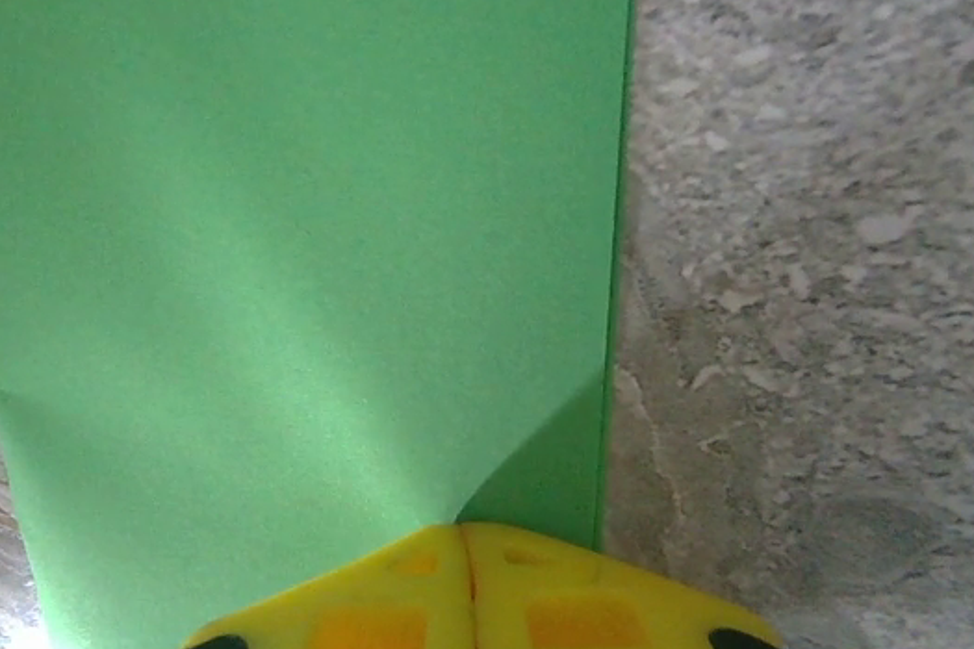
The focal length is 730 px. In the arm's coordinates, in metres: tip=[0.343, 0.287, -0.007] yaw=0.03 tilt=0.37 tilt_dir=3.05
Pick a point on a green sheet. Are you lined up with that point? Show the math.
Green sheet: at (268, 102)
Going straight down, the gripper lands at: (481, 555)
Offset right in the image ≈ -0.021 m
Offset up in the image ≈ 0.058 m
Image right, in the arm's axes = (cos(yaw), sin(yaw)) = (cos(0.03), sin(0.03)) = (1.000, 0.030)
Image up, in the arm's axes = (-sin(yaw), cos(yaw)) = (-0.030, 1.000)
Move = offset right × image right + offset up × image up = -0.021 × (1.000, 0.030) + 0.058 × (-0.030, 1.000) = (-0.023, 0.057) m
Goal = tip + move = (0.343, 0.287) + (-0.023, 0.057) = (0.320, 0.344) m
Distance to move = √((-0.023)² + 0.057²) = 0.061 m
Lined up (within 0.02 m)? 0.061 ≥ 0.02, so no
